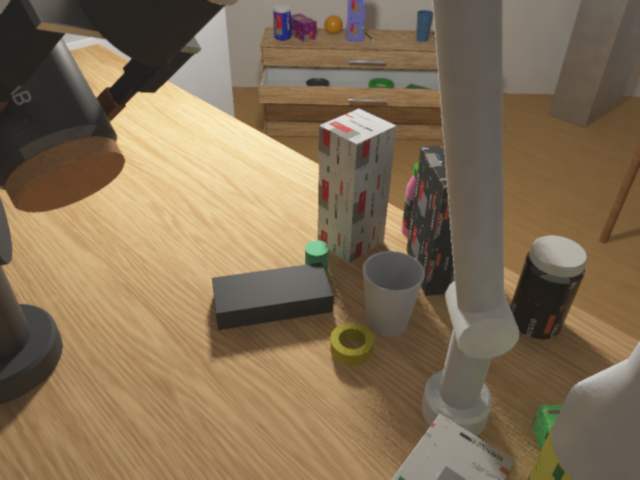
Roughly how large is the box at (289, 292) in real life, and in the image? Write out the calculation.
Physical span ≈ 14.4 cm
Edges: (215, 303), (330, 287)
Apparent span = √((330 − 215)² + (303 − 287)²) = 116 px
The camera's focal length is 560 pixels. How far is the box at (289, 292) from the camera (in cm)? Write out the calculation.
Depth = focal length × physical span / apparent span = 560 × 14.4 / 116 = 69.5 cm
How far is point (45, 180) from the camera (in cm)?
34.4
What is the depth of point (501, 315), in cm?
46.9
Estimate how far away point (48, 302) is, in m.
0.719
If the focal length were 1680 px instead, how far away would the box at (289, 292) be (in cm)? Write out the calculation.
Depth = focal length × physical span / apparent span = 1680 × 14.4 / 116 = 208.6 cm
